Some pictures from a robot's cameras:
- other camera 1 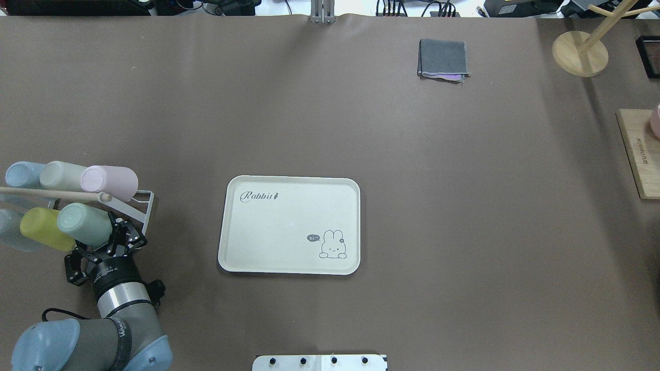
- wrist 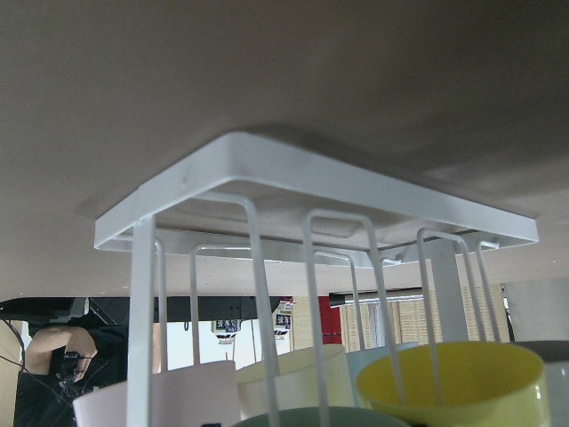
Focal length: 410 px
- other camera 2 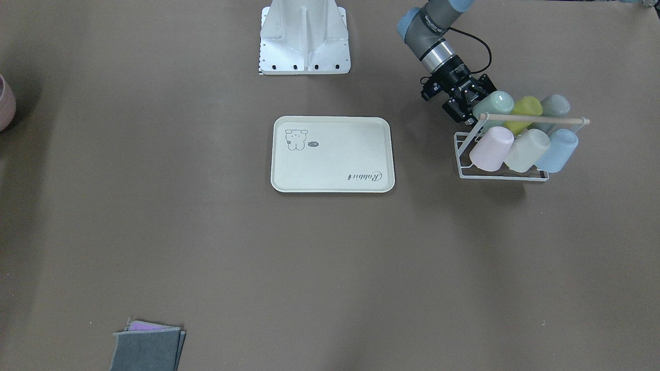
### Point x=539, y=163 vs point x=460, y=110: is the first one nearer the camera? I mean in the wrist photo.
no

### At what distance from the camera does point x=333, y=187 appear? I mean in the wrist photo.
approx. 140mm

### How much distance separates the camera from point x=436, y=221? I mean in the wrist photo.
approx. 181mm

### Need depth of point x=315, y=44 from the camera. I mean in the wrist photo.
approx. 83mm

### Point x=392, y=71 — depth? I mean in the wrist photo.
approx. 94mm

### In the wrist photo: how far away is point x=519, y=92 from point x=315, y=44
approx. 58mm

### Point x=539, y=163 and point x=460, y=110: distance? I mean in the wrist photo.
approx. 67mm

